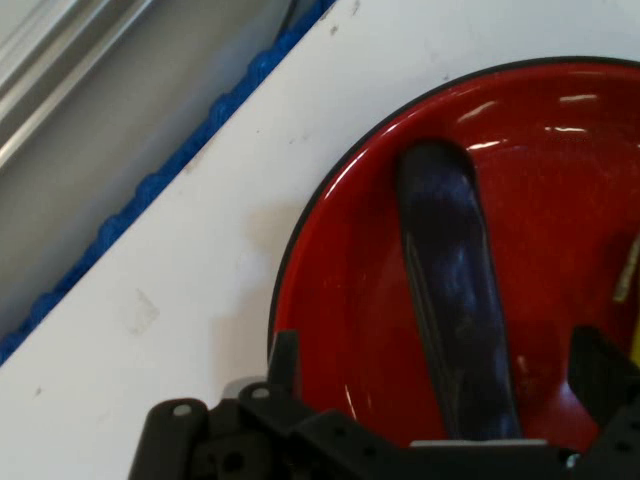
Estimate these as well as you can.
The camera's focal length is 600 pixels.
Where in the image do you see a red plate, and how far from the camera (in centimeters)?
(340, 290), 28.6cm
If I'm looking through this camera, how far away is the spot at (150, 97) in centimeters?
56.4
Does the spot at (58, 30) or the dark purple eggplant at (455, 301) sit farther from the camera?
spot at (58, 30)
